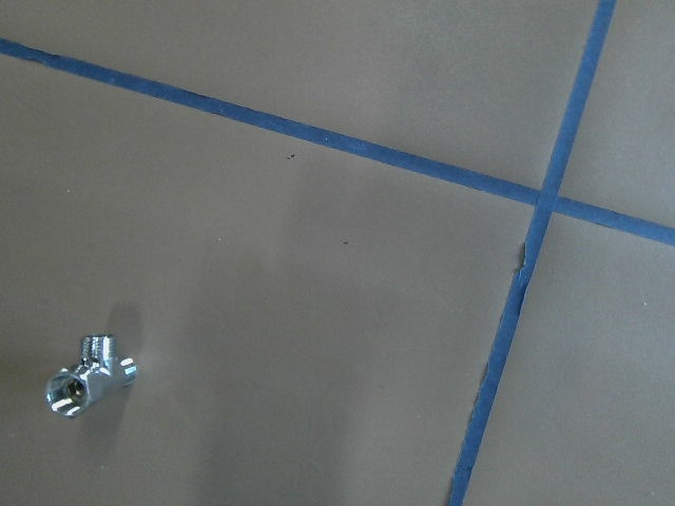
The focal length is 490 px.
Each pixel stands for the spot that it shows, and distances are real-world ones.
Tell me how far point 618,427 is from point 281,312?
0.707 ft

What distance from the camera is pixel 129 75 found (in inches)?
12.58

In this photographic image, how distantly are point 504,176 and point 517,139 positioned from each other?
24mm

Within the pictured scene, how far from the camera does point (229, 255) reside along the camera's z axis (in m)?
0.311

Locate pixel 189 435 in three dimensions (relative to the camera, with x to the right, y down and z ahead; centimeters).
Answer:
(-9.5, 11.7, 30.9)

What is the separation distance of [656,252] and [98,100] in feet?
1.195

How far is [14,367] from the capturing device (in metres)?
0.318

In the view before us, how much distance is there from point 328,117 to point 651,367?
248 mm

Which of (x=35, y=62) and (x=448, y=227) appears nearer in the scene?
(x=448, y=227)

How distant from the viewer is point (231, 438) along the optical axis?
0.307 m

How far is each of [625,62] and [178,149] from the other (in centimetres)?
28.4

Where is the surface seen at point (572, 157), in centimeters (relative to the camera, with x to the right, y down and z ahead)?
(14.3, -5.7, 29.8)

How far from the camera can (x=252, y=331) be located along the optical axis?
1.012ft

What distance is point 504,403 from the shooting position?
29.6cm

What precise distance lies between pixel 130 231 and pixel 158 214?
0.071 ft

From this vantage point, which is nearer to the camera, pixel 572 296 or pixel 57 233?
pixel 572 296

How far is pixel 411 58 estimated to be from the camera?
1.006ft

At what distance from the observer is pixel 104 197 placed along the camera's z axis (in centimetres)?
31.8

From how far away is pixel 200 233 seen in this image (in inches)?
12.31

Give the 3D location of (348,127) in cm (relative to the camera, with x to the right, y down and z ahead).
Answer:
(0.6, -7.9, 30.8)

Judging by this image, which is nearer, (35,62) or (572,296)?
(572,296)
